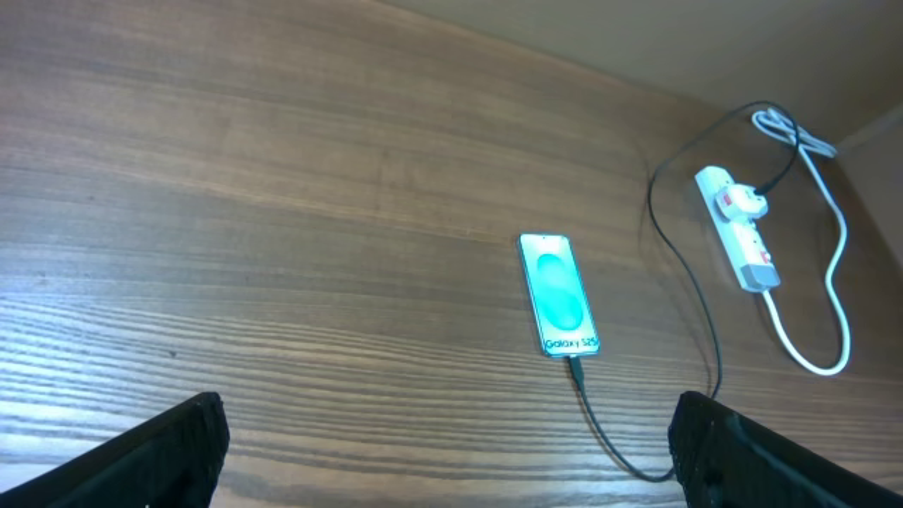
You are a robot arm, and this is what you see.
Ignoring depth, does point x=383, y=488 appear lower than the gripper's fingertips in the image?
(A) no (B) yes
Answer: (B) yes
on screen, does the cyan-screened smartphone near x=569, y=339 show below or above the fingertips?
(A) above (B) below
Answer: (A) above
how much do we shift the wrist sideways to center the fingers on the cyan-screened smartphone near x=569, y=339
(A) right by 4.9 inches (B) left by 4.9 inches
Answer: (A) right by 4.9 inches
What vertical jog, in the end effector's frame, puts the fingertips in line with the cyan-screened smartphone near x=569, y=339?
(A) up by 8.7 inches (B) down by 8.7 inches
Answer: (B) down by 8.7 inches
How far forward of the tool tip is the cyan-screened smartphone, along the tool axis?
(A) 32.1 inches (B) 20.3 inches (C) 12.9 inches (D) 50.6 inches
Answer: (C) 12.9 inches
